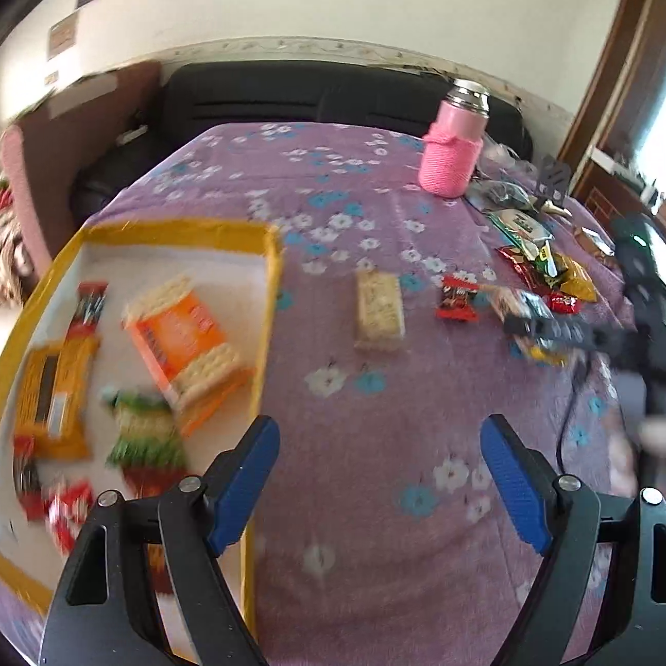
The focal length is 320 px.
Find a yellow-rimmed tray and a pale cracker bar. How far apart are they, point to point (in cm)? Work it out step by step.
Yellow-rimmed tray: at (269, 306), depth ≈ 19.2 cm
Pale cracker bar: at (378, 311), depth ≈ 25.7 cm
Offset in the image plane ≈ 6.9 cm
Depth offset = 25.7 - 19.2 = 6.5 cm
Distance = sqrt(offset in the image plane^2 + depth offset^2) = sqrt(6.9^2 + 6.5^2) = 9.5 cm
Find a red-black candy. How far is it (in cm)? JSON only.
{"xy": [457, 301], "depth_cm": 28.2}
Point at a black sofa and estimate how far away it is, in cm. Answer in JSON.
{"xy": [292, 100], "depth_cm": 108.7}
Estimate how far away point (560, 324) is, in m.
0.18
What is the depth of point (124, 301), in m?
0.21
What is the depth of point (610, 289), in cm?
38.2
